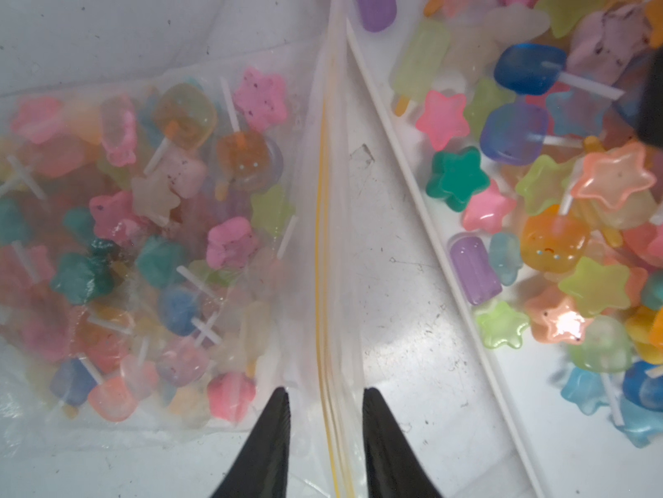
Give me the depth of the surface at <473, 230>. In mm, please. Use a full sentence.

Seen from the camera, the surface at <473, 230> lies at a depth of 122mm.

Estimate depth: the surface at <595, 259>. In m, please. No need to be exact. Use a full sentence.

In this image, the depth of the surface at <595, 259> is roughly 0.11m.

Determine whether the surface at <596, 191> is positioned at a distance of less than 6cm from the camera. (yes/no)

No.

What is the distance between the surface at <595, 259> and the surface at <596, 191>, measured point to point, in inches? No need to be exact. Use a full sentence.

The direct distance between the surface at <595, 259> and the surface at <596, 191> works out to 1in.

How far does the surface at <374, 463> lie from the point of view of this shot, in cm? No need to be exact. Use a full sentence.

The surface at <374, 463> lies at roughly 8cm from the camera.

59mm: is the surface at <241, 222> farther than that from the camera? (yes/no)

Yes.

